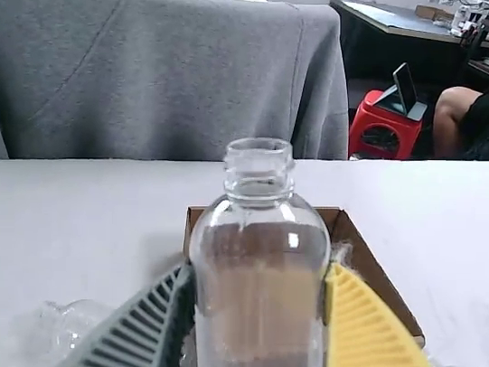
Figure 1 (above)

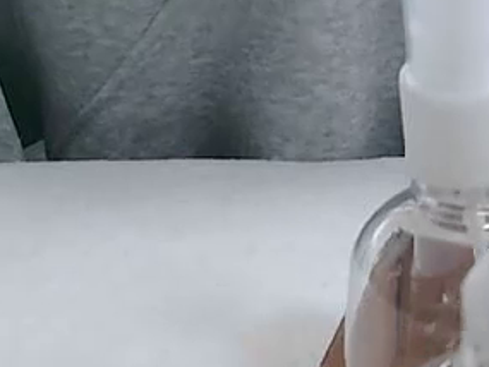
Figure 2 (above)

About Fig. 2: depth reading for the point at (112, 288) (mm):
316
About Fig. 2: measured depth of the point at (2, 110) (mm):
417
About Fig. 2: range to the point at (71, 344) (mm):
290
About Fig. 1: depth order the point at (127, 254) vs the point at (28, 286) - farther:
point at (127, 254)
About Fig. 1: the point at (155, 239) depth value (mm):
371
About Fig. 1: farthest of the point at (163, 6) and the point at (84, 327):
point at (163, 6)
